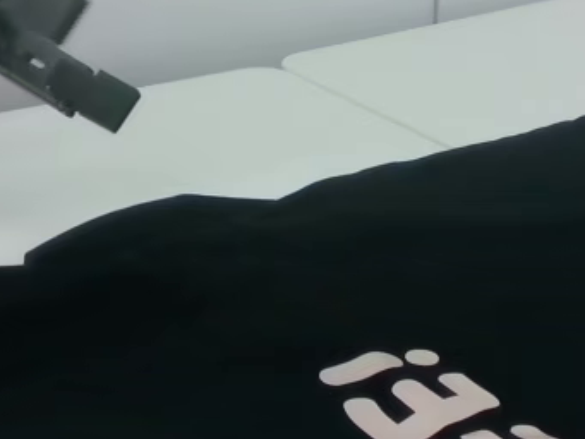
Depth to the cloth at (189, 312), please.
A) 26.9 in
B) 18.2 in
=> B) 18.2 in
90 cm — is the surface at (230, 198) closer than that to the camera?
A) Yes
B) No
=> A) Yes
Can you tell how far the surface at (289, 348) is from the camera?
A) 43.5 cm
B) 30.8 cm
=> A) 43.5 cm
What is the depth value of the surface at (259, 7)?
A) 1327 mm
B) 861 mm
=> B) 861 mm
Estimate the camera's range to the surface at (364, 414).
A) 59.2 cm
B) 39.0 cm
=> B) 39.0 cm
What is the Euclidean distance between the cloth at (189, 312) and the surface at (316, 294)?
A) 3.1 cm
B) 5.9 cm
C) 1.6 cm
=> B) 5.9 cm
